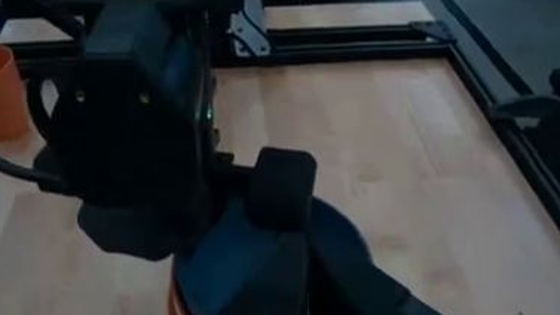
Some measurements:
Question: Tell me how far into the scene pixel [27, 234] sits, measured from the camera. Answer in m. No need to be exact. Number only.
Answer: 0.51

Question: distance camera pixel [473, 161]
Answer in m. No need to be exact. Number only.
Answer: 0.62

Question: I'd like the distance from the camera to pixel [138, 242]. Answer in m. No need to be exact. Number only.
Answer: 0.26

